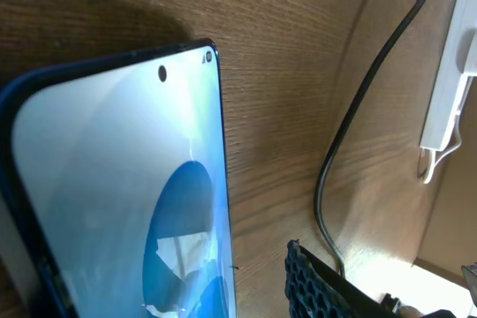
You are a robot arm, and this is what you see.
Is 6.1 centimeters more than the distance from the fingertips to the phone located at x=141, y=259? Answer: yes
